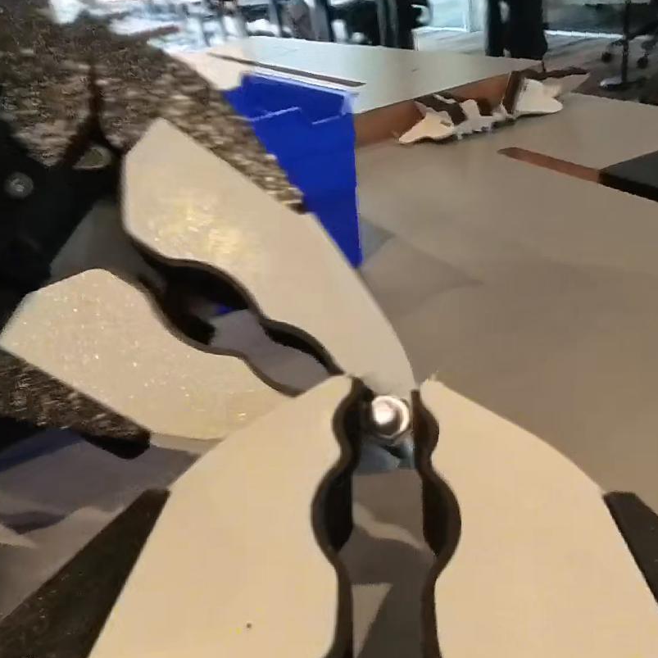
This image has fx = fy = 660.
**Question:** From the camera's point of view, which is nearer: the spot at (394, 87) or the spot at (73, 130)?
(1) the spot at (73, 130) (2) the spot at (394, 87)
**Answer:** 1

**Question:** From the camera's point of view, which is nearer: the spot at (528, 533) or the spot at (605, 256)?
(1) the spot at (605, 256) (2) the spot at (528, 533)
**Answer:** 2

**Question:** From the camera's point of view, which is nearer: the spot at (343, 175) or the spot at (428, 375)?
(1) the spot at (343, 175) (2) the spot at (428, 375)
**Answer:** 2

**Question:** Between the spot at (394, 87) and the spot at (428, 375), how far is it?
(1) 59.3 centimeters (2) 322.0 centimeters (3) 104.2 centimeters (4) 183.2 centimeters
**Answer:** 1

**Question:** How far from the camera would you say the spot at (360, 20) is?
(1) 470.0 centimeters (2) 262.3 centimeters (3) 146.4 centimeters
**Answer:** 1

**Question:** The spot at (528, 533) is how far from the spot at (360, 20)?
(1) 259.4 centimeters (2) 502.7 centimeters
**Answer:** 2

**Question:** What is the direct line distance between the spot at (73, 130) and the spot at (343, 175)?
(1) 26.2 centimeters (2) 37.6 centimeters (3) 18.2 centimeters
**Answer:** 1

